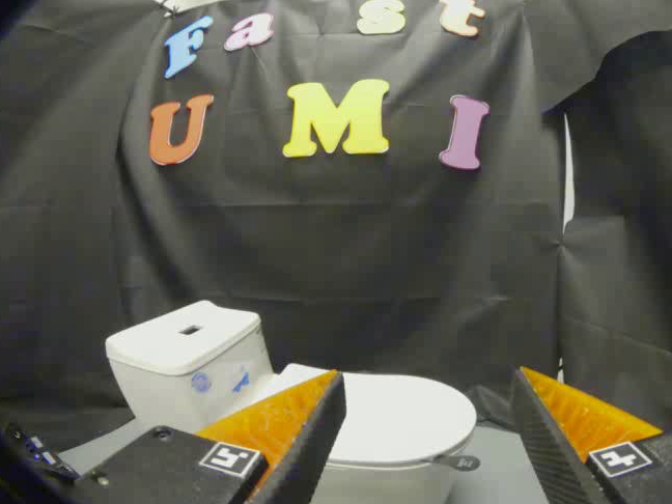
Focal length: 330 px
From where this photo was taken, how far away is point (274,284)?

Looks like 1291 mm.

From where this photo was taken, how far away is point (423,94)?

Looks like 1077 mm.

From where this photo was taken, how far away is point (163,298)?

Looks like 1382 mm.

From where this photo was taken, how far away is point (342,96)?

Looks like 1133 mm.

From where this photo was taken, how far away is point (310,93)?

Looks like 1157 mm.

